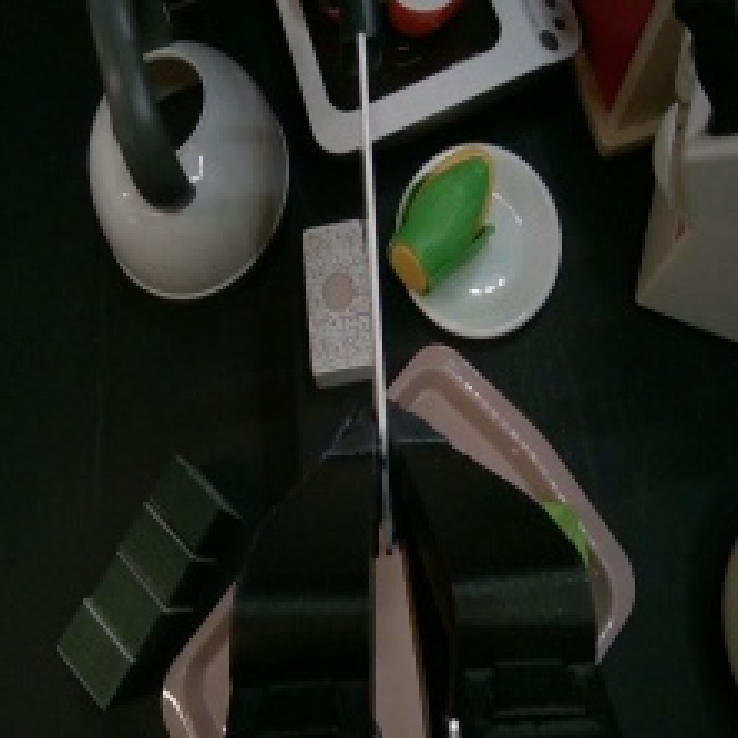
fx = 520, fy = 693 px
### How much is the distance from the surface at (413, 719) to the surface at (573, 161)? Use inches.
12.0 in

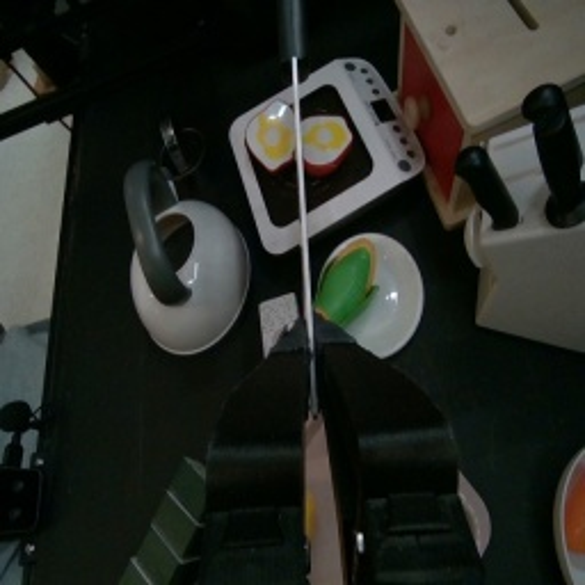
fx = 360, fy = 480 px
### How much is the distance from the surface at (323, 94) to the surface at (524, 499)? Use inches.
16.1 in

